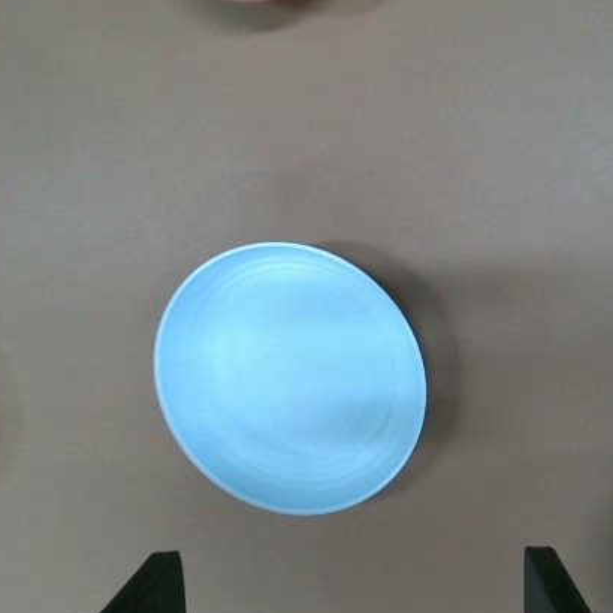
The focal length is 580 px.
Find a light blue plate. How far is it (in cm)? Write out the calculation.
Position in the image: (290, 370)
Endpoints: (156, 378), (425, 378)
Size in pixels = 425 - 156 = 269 px
Actual size ~ 19.9 cm
Depth = focal length * actual size / size in pixels = 580 * 19.9 / 269 = 42.9 cm
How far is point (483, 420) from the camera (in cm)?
39.3
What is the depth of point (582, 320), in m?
0.36
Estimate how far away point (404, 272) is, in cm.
38.6
